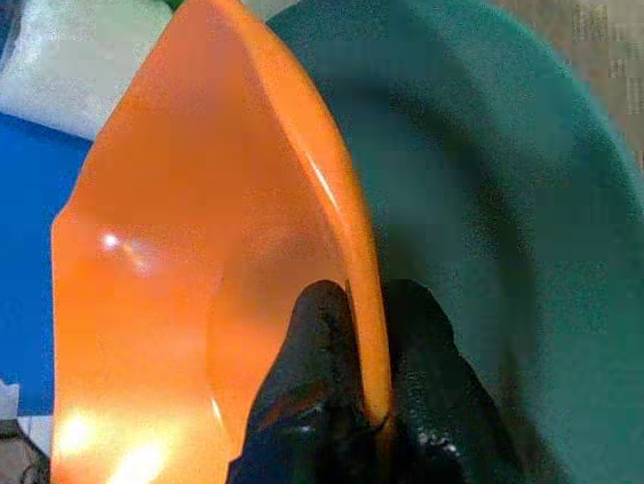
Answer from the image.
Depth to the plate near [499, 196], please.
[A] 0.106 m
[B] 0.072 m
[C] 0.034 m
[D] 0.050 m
A
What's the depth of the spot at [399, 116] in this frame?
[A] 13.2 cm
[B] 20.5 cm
A
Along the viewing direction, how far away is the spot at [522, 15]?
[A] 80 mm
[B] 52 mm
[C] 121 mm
C
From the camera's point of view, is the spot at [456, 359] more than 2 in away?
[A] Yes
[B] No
A
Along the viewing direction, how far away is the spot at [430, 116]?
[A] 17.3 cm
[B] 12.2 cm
B
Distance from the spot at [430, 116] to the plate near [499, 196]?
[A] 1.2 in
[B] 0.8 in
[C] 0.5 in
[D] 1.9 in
A
